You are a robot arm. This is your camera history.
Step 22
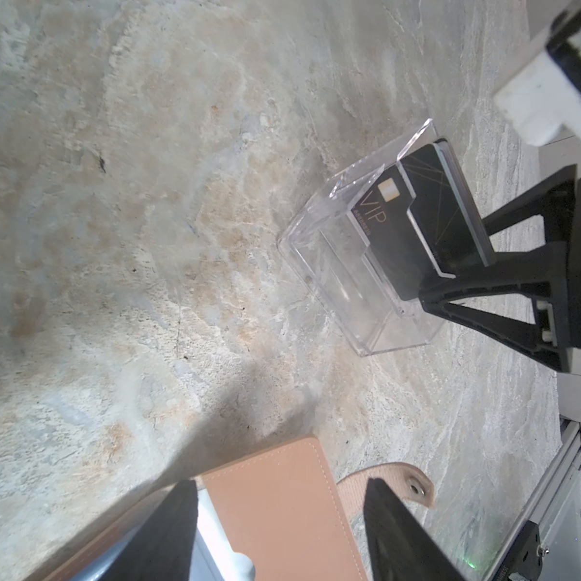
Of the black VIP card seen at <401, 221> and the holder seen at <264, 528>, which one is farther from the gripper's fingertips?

The black VIP card.

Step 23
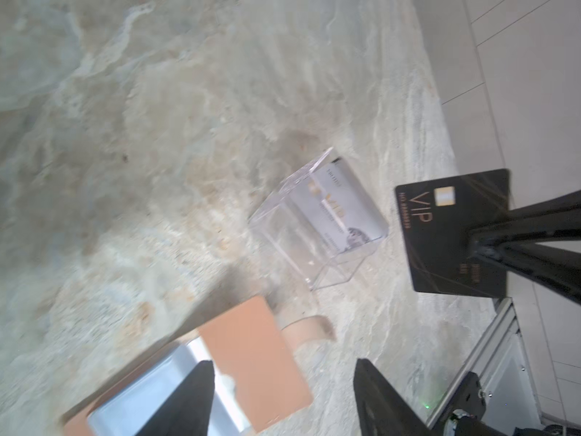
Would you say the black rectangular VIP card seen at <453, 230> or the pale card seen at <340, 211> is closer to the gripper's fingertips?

The black rectangular VIP card.

